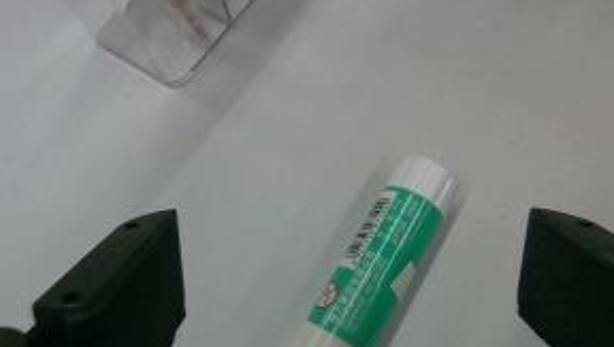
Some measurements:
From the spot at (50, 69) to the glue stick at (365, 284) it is 19.1 cm.
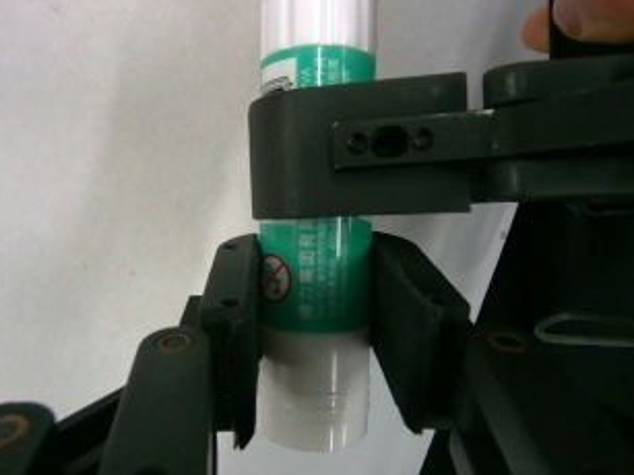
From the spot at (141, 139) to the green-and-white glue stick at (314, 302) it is 10.4 cm.
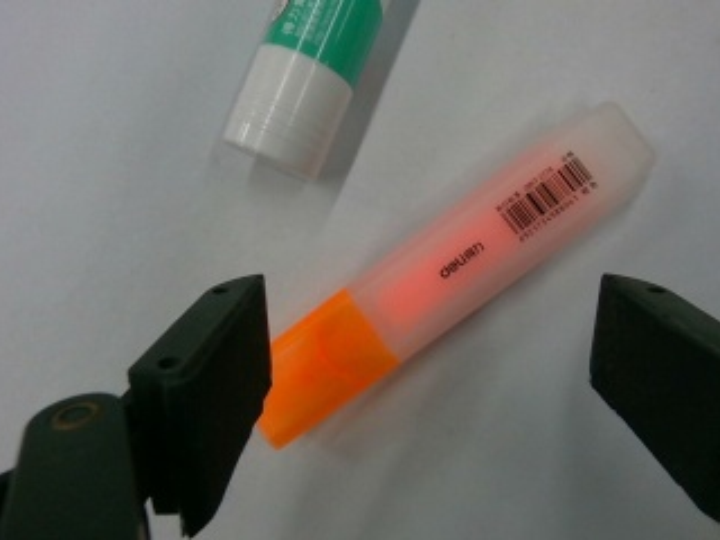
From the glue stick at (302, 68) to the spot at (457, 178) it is 4.9 cm.
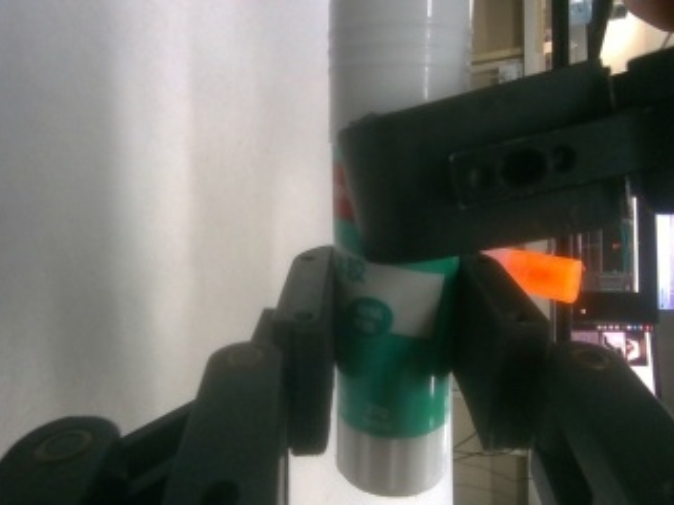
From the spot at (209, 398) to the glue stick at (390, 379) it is 3.0 cm.
